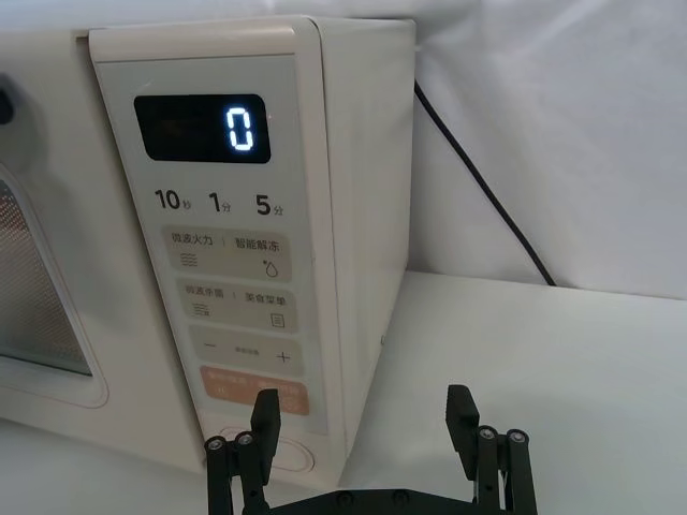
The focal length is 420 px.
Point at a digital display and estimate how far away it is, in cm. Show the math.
Pixel: (185, 128)
Edges: (202, 96), (202, 161)
Span in the image = 161 - 96 = 65 px
Actual span: about 2.4 cm
Depth = focal length * actual span / span in the image = 420 * 2.4 / 65 = 15.5 cm
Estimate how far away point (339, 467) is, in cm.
24.0
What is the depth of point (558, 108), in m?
0.361
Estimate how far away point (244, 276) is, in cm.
18.3
